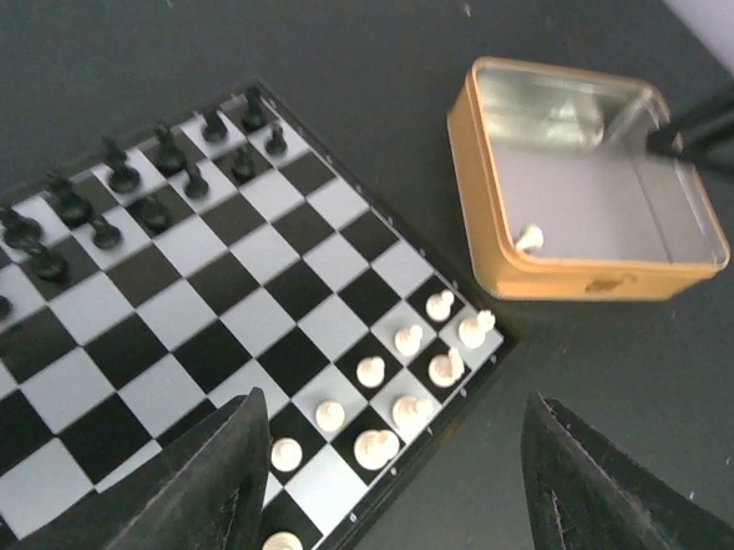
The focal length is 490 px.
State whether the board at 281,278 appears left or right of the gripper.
Left
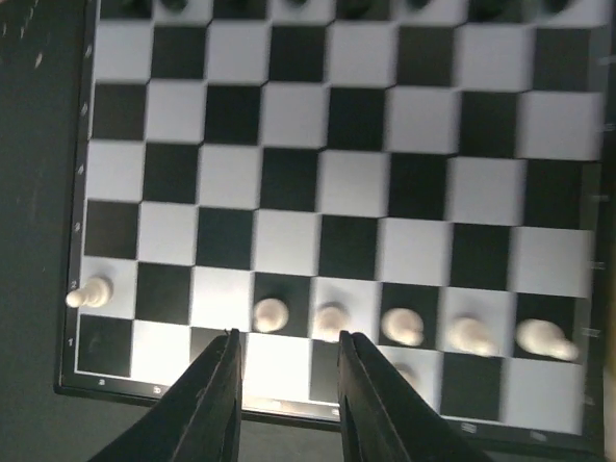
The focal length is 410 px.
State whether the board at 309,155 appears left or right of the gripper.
Right
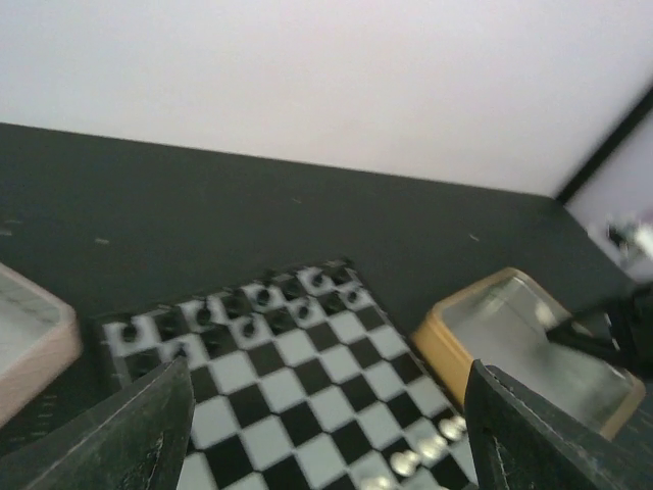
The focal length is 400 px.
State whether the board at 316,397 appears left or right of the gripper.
Left
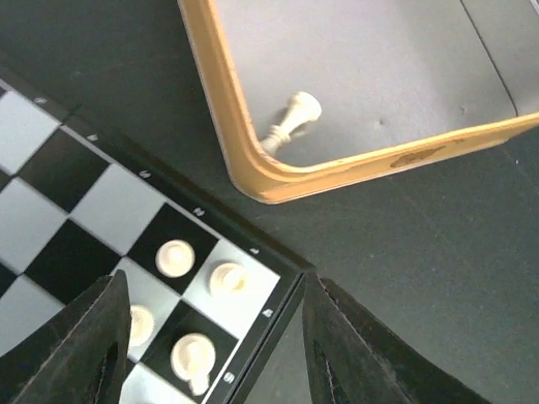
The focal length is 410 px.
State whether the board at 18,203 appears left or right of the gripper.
Left
